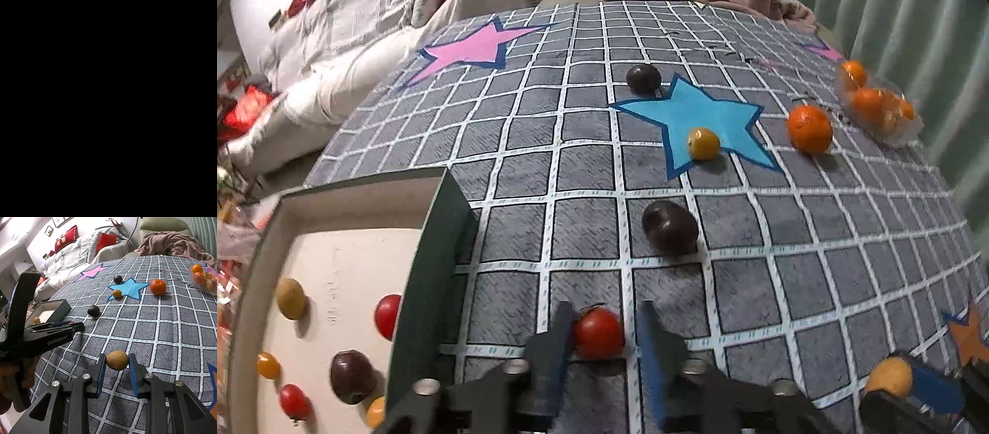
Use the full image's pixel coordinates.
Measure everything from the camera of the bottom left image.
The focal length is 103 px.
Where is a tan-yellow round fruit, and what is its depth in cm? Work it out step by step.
Position in the image: (117, 360)
Edges: (117, 350), (117, 371)
Apparent size = 371 − 350 = 21 px
Real size ≈ 2.4 cm
Depth = focal length × real size ÷ apparent size = 103 × 2.4 ÷ 21 = 11.8 cm
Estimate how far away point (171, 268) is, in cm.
29.3
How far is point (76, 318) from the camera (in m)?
0.241
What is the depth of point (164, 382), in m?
0.069
